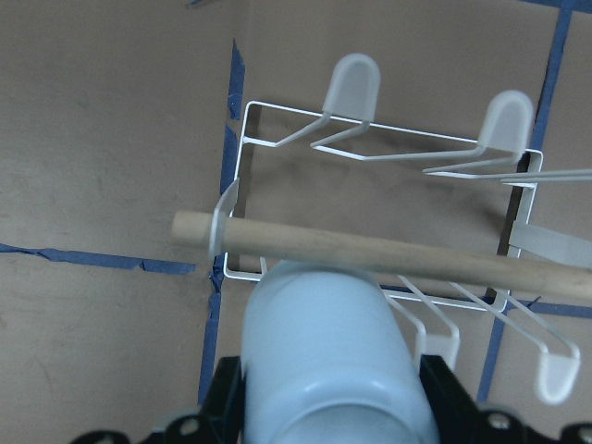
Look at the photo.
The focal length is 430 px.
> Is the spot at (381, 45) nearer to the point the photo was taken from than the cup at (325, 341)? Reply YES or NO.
NO
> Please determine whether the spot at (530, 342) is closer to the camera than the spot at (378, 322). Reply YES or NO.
NO
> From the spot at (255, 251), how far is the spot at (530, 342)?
31.0 cm
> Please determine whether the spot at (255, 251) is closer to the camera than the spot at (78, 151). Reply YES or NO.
YES
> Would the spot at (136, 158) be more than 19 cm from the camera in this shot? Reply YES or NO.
YES
